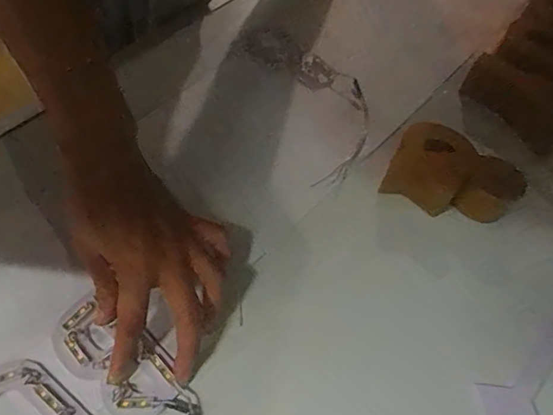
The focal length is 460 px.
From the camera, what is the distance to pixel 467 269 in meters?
0.424

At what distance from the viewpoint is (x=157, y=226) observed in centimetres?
32.7

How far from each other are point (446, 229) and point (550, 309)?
105 millimetres

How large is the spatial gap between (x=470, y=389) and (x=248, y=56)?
40.0 centimetres

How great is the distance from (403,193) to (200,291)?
8.85 inches

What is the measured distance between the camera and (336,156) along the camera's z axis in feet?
1.542

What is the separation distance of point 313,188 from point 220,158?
0.097m

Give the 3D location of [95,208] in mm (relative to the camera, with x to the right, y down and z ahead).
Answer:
(-126, 1, 314)

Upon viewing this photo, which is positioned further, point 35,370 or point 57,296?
point 57,296

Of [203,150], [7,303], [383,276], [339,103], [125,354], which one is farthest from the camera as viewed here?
[339,103]

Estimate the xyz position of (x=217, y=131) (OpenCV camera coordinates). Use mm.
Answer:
(-62, -80, 486)

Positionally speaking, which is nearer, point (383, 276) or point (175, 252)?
point (175, 252)

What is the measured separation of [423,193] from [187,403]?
281 mm

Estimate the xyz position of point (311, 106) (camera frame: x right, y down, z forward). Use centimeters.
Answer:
(3.8, -11.1, 51.4)

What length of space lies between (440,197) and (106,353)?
322 mm

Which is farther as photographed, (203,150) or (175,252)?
(203,150)

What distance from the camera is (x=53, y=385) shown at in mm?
328

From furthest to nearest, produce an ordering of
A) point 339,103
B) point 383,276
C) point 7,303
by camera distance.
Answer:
point 339,103 > point 383,276 > point 7,303

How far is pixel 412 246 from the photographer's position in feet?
1.422

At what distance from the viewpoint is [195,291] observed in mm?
340

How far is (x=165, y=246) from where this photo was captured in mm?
327

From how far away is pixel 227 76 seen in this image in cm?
52.7

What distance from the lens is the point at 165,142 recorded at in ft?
1.503
